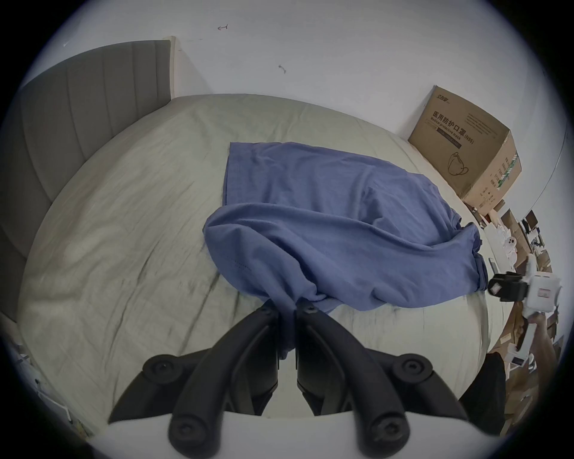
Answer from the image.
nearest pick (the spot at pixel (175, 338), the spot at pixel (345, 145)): the spot at pixel (175, 338)
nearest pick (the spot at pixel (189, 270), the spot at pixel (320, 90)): the spot at pixel (189, 270)
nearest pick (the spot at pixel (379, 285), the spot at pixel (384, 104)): the spot at pixel (379, 285)
